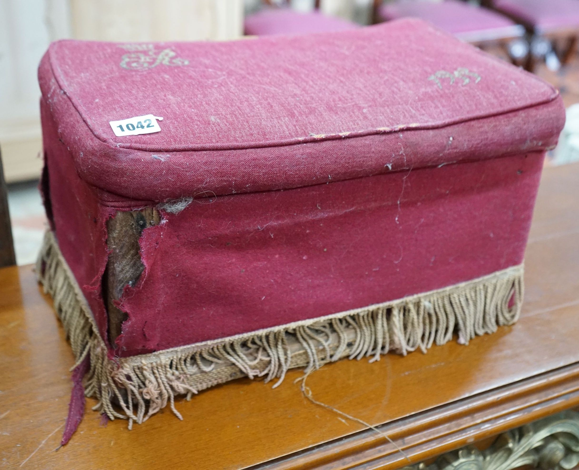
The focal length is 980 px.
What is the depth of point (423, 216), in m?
0.74
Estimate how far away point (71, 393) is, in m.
0.73
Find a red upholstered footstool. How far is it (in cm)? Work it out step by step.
Position in the image: (281, 202)
Edge pixels: (46, 246), (552, 145)
Size in pixels = √((552 - 46)² + (246 - 145)²) = 516 px
True size ≈ 38.1 cm
Depth = focal length × true size / size in pixels = 980 × 38.1 / 516 = 72.4 cm
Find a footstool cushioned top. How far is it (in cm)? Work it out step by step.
Position in the image: (290, 107)
Edge pixels: (55, 115), (561, 103)
Size in pixels = √((561 - 55)² + (115 - 103)²) = 506 px
True size ≈ 36.9 cm
Depth = focal length × true size / size in pixels = 980 × 36.9 / 506 = 71.5 cm
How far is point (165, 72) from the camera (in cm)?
73.3
